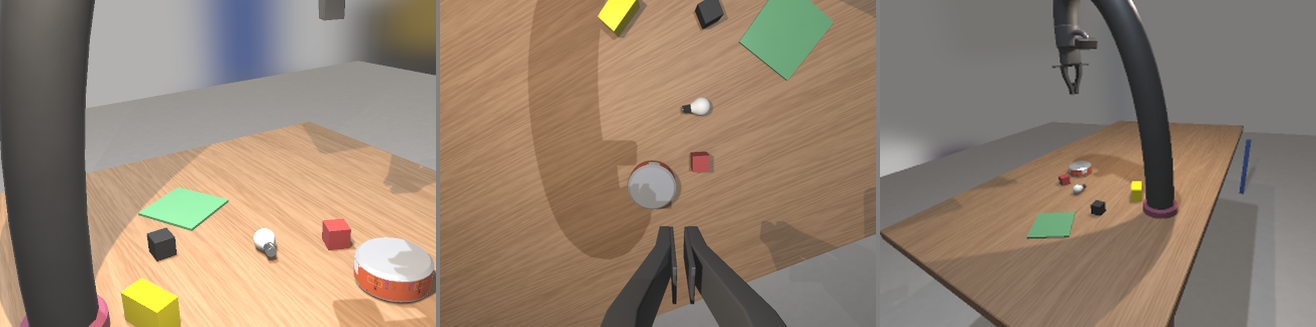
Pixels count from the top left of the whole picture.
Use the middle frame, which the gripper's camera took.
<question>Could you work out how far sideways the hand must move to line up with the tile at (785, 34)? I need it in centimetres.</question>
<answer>Right 18.5 cm.</answer>
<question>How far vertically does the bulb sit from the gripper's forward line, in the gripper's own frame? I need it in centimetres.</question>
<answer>Up 6.8 cm.</answer>
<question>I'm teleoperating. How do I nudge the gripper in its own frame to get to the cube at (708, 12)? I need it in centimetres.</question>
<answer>Right 5.8 cm, then up 19.9 cm, then forward 26.4 cm.</answer>
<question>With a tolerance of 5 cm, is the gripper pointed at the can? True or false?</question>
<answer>False.</answer>
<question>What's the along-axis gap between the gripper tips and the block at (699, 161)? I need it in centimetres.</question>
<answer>26.8 cm.</answer>
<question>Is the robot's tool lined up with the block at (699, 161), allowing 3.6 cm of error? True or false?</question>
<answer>False.</answer>
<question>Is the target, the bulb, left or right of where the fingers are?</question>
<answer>Right.</answer>
